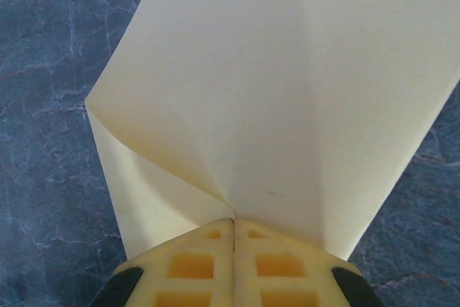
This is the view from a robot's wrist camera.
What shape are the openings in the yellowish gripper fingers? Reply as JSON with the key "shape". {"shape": "roughly rectangular"}
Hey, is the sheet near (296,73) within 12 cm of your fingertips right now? yes
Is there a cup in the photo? No, there isn't.
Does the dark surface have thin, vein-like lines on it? Yes, it does.
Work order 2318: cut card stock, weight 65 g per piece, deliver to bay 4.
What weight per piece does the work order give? The work order gives a weight of 65 g per piece.
